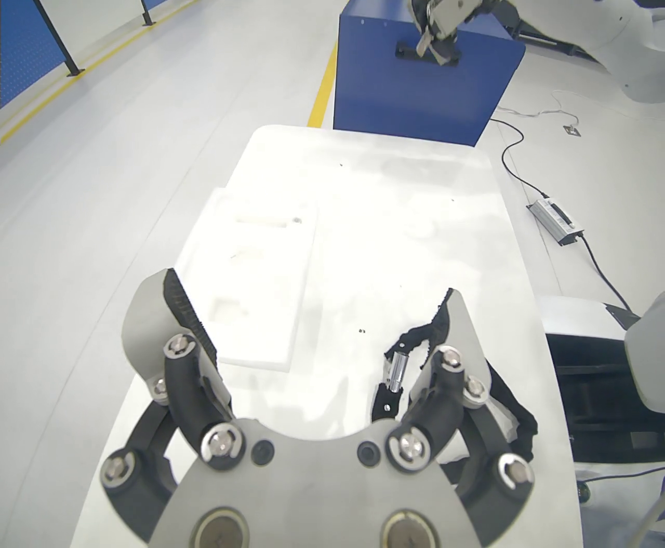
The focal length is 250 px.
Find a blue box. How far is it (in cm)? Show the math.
Position in the image: (415, 88)
Edge pixels: (336, 60), (509, 82)
Size in the image = √((509 − 336)² + (82 − 60)²) = 174 px
Physical size ≈ 40.3 cm
Distance = focal length × physical size ÷ size in the image = 250 × 40.3 ÷ 174 = 57.9 cm
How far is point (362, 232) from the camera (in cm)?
46.8
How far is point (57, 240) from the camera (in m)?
1.204
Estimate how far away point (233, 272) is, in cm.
38.4
